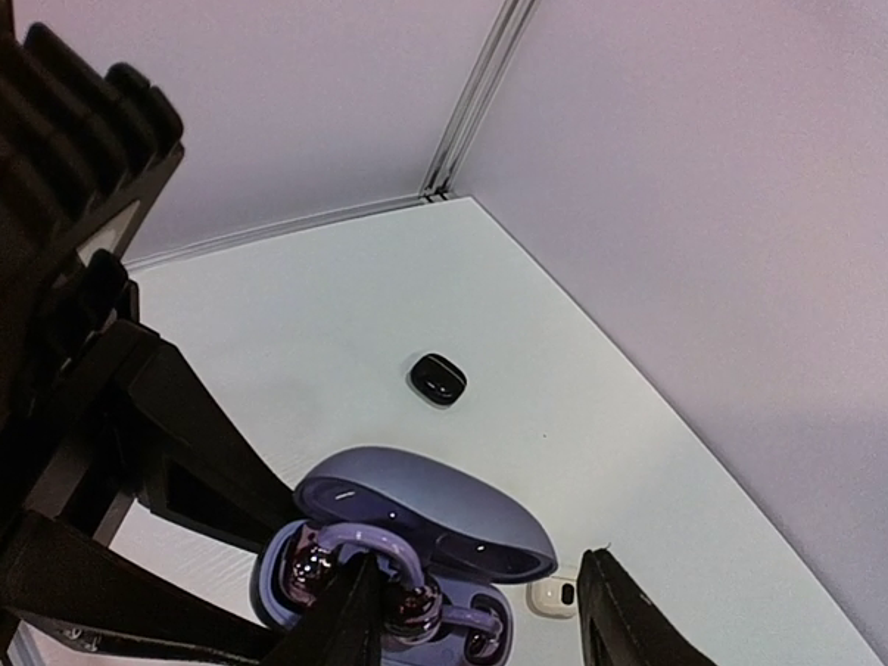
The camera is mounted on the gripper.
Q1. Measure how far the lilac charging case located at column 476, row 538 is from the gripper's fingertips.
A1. I'd put it at 8 millimeters.

